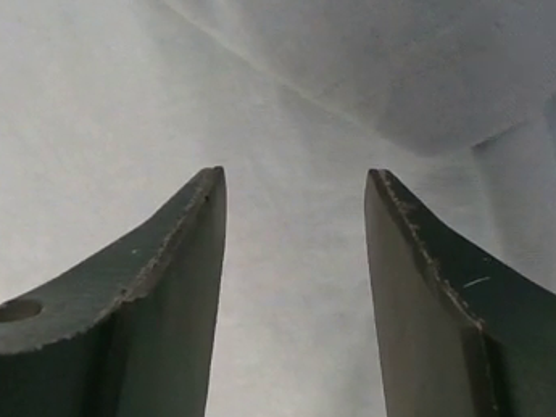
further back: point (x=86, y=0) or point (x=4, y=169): point (x=4, y=169)
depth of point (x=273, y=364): 21.0 cm
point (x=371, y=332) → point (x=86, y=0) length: 12.9 cm
